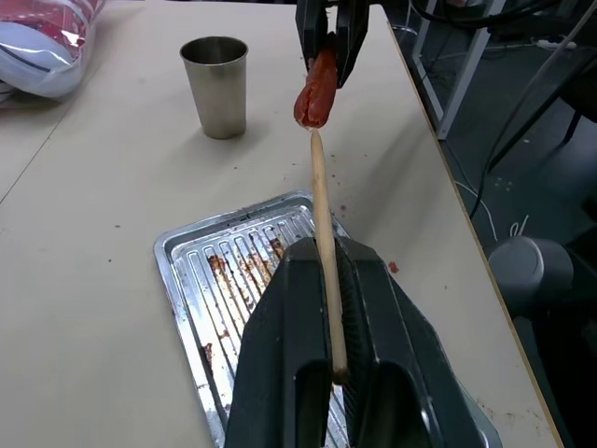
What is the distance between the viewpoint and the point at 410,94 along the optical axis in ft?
1.470

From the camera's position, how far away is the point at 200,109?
1.210 feet

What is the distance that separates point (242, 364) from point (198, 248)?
0.230 metres

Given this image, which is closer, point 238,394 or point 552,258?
point 238,394

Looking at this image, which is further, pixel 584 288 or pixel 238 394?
pixel 584 288

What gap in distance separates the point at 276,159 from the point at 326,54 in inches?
6.78

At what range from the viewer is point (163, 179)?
0.344m

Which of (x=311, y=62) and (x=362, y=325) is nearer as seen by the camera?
(x=362, y=325)

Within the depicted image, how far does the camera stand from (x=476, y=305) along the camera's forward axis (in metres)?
0.263

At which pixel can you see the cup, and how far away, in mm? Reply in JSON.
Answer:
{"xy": [216, 86], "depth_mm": 339}

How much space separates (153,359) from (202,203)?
0.141 meters

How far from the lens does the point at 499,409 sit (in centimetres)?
21.4

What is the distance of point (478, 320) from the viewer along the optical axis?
25.5 centimetres

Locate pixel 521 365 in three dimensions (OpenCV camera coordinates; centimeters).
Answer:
(14.8, 9.4, 23.4)

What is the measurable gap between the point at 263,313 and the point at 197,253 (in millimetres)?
222

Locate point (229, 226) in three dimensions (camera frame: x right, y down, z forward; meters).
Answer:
(-0.054, 0.003, 0.299)

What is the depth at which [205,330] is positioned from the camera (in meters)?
0.236

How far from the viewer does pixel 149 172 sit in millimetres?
351
